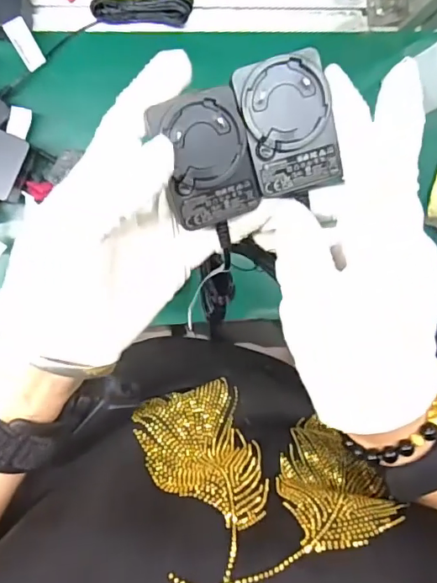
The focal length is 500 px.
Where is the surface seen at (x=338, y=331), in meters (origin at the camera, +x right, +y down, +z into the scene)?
(0.055, 0.018, 0.228)

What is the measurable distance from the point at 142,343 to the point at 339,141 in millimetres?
344

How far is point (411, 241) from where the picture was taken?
8.40 inches

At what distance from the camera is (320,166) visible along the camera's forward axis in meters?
0.23

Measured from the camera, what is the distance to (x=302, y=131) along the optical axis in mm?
222

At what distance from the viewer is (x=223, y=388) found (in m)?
0.29

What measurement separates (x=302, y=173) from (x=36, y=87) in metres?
0.36

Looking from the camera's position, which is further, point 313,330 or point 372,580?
point 313,330

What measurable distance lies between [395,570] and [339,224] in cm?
14.8

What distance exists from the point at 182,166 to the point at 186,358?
1.049ft

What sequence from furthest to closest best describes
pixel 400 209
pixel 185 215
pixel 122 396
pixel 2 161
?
pixel 2 161, pixel 122 396, pixel 185 215, pixel 400 209

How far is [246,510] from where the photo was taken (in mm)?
212

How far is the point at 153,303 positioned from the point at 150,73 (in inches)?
4.39

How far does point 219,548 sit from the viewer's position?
0.18 metres

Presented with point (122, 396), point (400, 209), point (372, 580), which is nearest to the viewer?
point (372, 580)

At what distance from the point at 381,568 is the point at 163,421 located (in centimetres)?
12.0

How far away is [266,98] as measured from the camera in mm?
216

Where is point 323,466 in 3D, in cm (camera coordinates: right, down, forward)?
(5.7, 9.6, 27.4)

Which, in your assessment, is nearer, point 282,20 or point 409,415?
point 409,415

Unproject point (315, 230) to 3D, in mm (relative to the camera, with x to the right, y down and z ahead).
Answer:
(45, -28, 232)

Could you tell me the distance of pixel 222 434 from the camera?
0.912 ft

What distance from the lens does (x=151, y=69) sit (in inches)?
9.16

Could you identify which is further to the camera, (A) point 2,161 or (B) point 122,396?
(A) point 2,161
